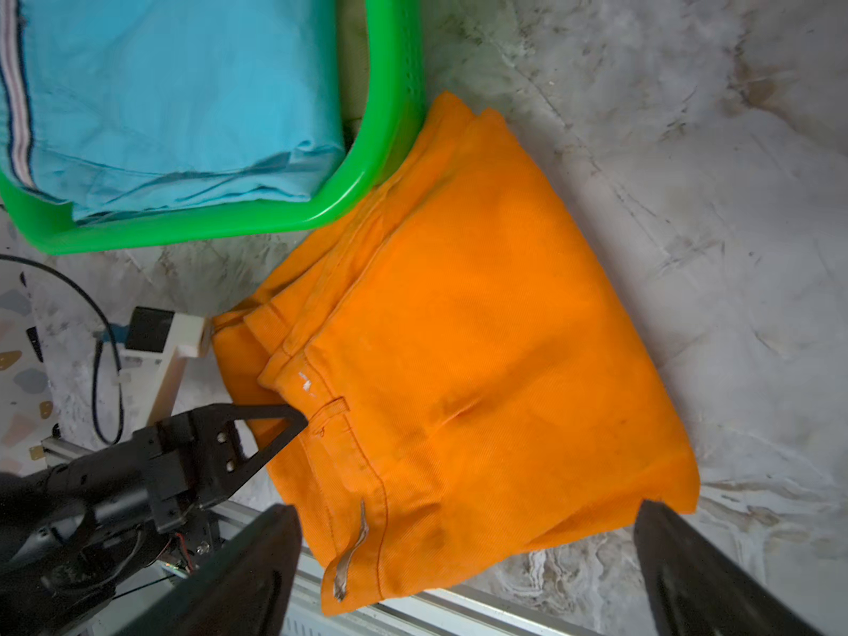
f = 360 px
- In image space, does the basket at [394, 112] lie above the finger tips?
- Yes.
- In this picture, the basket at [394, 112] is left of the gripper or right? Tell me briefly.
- Left for the basket.
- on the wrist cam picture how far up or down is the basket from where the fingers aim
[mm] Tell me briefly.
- A correction of 93 millimetres up.
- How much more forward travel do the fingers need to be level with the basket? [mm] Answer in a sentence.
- The basket is 110 millimetres ahead.
